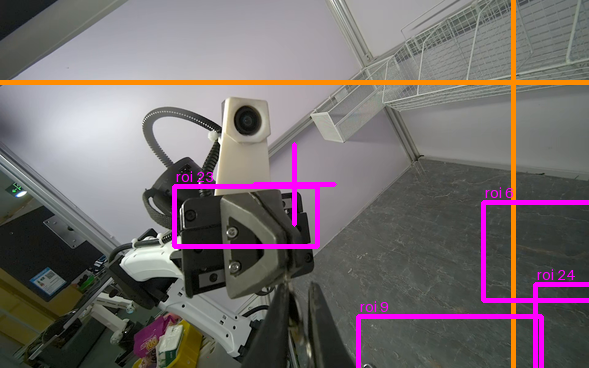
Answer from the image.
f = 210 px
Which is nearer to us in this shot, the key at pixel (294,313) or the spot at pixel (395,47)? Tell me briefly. The key at pixel (294,313) is nearer the lens.
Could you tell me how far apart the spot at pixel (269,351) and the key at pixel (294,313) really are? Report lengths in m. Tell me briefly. The distance is about 0.028 meters.
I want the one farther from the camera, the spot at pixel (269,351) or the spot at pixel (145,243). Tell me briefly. Farther: the spot at pixel (145,243)
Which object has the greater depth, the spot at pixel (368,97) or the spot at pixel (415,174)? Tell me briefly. The spot at pixel (415,174) lies farther out.
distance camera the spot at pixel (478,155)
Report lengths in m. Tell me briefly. 0.626 meters.
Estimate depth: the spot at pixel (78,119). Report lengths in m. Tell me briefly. 0.584 meters.
